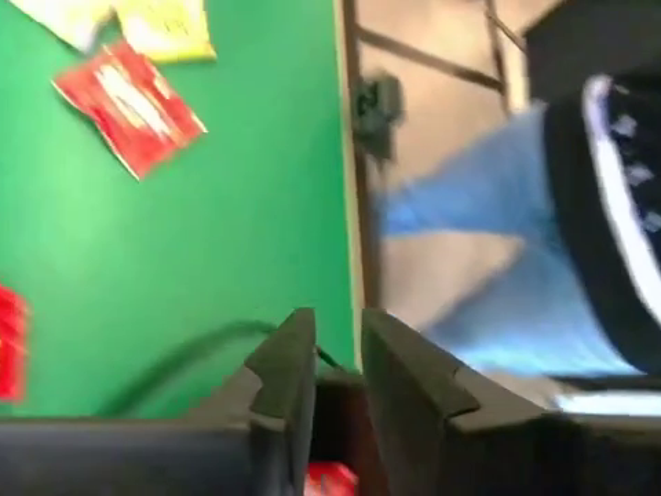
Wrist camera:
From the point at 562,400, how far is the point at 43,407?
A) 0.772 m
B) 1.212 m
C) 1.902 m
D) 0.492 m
C
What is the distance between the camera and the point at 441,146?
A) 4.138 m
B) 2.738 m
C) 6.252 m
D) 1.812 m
D
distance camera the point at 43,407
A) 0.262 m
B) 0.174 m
A
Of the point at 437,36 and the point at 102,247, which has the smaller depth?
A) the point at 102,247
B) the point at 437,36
A
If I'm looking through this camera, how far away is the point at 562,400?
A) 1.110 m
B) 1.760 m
B
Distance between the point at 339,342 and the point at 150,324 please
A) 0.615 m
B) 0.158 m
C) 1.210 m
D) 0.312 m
B
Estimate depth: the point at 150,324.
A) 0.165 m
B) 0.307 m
B
